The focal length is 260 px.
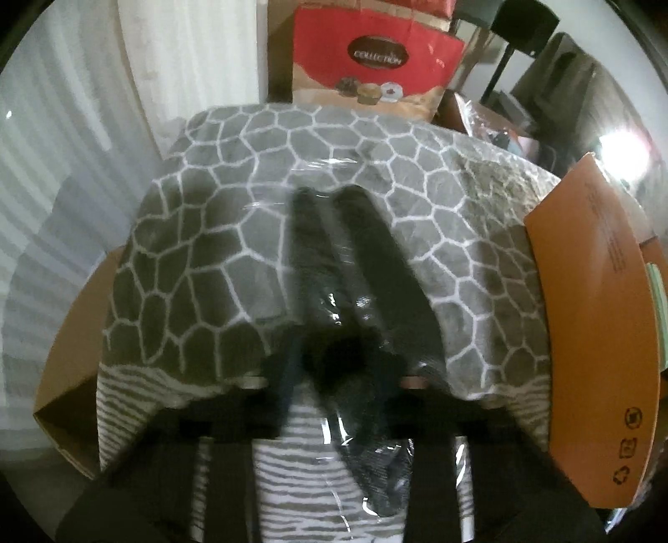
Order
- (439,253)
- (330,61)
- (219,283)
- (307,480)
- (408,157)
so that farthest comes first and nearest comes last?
(330,61)
(408,157)
(439,253)
(219,283)
(307,480)

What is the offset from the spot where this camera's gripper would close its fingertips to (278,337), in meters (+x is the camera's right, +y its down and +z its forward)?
(-0.026, 0.000, -0.005)

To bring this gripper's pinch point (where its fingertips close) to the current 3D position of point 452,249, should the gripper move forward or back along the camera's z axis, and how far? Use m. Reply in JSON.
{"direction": "forward", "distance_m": 0.027}

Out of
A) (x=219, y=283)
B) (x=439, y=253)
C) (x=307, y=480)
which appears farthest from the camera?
(x=439, y=253)

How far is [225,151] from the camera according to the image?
17.1cm

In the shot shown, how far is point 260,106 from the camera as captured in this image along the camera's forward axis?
19.8 cm

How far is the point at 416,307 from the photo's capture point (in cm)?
13.9

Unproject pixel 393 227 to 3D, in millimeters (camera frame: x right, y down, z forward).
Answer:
(39, -27, 159)

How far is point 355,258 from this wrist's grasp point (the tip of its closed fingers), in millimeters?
46

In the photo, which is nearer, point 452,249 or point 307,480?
point 307,480

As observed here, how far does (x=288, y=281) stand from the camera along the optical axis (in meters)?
0.14

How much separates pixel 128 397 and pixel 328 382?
0.385 feet

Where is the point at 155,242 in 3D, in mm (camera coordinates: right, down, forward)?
(-113, -17, 137)

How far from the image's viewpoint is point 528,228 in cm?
17.1

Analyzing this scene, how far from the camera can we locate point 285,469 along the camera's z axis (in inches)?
3.85

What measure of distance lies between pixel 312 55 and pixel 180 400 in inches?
21.19

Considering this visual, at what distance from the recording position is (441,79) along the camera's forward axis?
0.39 metres

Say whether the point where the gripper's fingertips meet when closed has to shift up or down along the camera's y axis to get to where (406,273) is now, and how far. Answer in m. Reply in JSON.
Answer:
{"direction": "up", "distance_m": 0.033}

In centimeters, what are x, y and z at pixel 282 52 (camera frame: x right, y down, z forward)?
(-10.7, -47.8, 41.3)

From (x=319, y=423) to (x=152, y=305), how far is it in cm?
11.3

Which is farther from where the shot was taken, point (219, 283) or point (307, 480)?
point (219, 283)

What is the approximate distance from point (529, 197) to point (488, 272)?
0.12 metres

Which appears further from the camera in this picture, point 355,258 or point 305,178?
point 305,178

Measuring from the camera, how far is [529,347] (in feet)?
0.44

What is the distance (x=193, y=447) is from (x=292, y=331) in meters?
0.08

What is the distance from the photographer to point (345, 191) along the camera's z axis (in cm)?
16.6

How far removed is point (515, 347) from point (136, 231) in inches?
10.47
